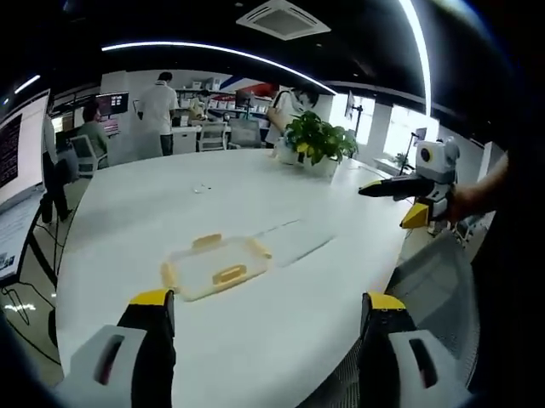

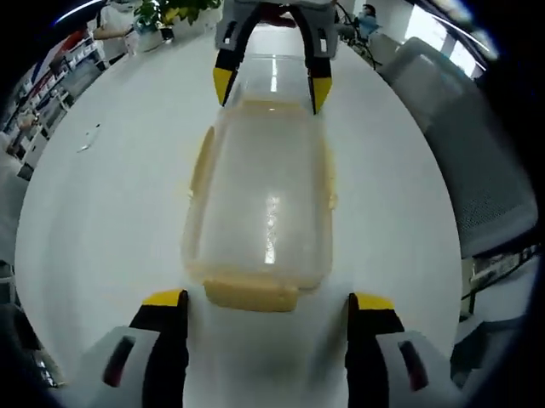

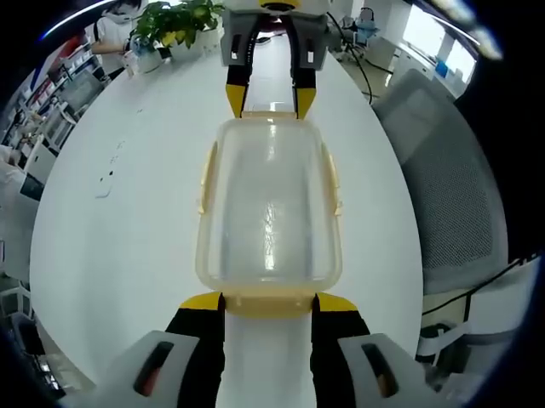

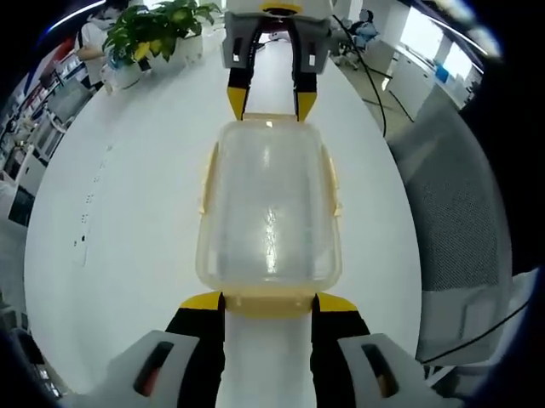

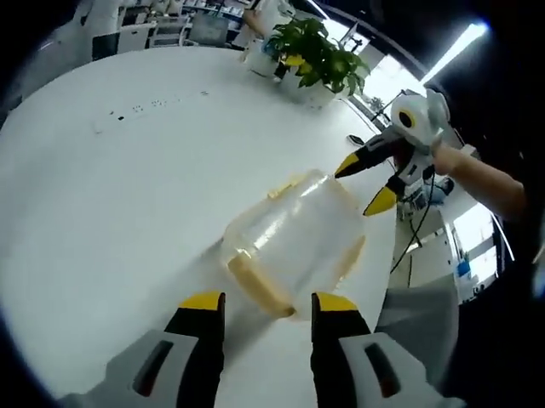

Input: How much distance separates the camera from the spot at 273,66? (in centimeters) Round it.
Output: Approximately 57cm
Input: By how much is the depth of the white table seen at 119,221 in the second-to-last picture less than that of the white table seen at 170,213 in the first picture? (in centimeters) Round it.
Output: 22cm
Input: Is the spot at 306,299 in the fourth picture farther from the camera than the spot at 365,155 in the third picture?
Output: No
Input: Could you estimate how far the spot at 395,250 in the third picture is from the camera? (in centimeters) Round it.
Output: Approximately 22cm
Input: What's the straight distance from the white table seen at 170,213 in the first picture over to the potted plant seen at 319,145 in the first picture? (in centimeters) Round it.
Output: Approximately 72cm
